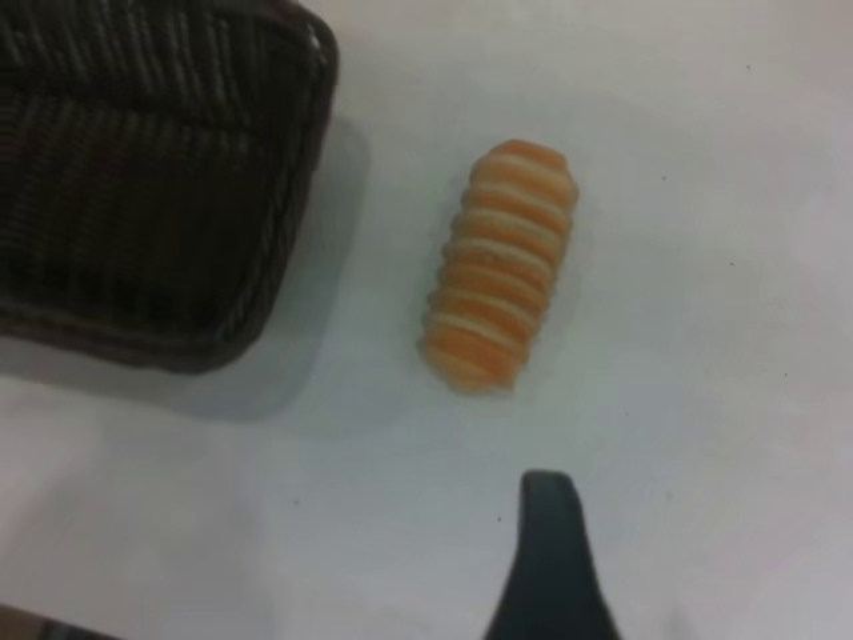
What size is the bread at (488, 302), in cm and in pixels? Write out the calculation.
True size ≈ 14.3 cm
Edge pixels: (461, 390), (538, 146)
Size in pixels = sqrt((538 - 461)^2 + (390 - 146)^2) = 256 px
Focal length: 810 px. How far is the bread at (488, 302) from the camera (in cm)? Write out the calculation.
Distance = focal length * true size / size in pixels = 810 * 14.3 / 256 = 45.2 cm
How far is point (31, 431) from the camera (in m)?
0.451
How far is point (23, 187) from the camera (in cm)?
48.9
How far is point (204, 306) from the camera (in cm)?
45.6
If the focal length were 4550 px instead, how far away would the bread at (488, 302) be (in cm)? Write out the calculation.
Distance = focal length * true size / size in pixels = 4550 * 14.3 / 256 = 254.2 cm
